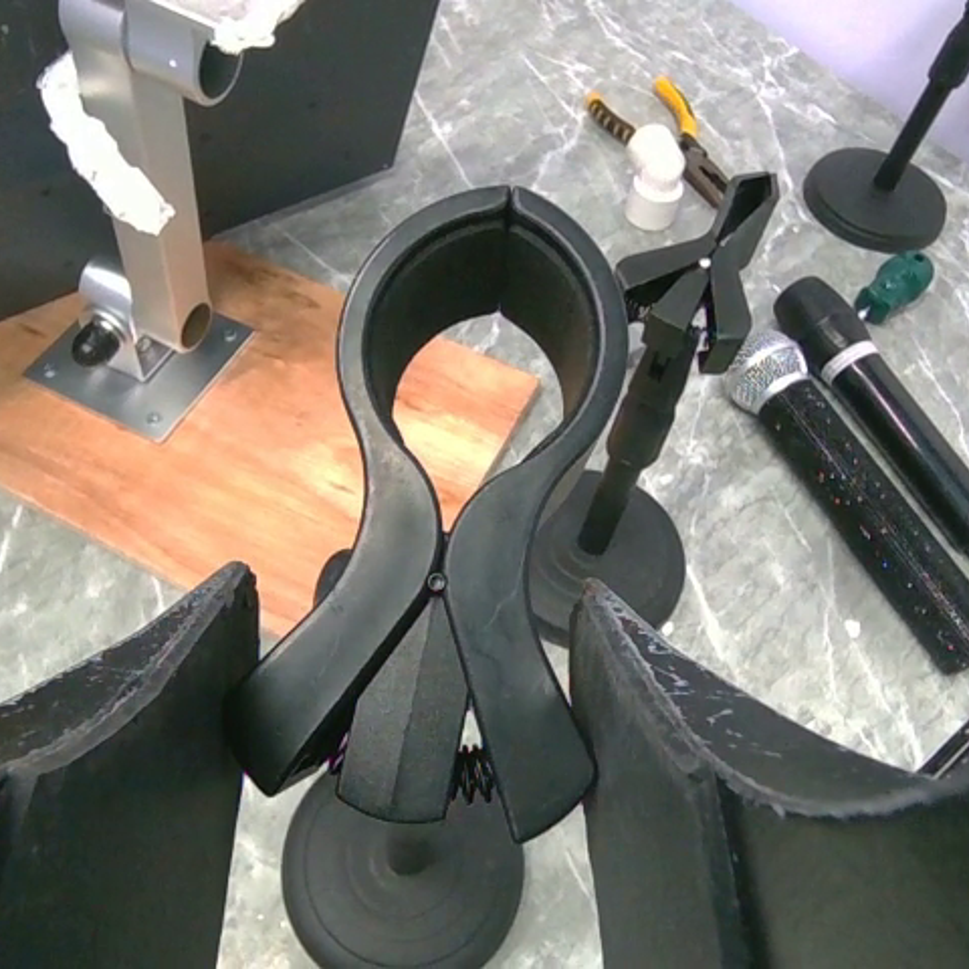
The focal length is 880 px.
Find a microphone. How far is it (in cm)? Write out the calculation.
Location: (929, 590)
Endpoints: (834, 524), (890, 482)
Apparent span = √((890 - 834)² + (524 - 482)²) = 70 px
Actual span ≈ 3.9 cm
Distance from the camera = focal length × actual span / apparent span = 880 × 3.9 / 70 = 49.0 cm
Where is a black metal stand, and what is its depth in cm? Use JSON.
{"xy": [875, 200], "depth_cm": 67.2}
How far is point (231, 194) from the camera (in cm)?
55.3
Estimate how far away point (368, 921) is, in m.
0.374
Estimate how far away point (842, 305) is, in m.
0.564
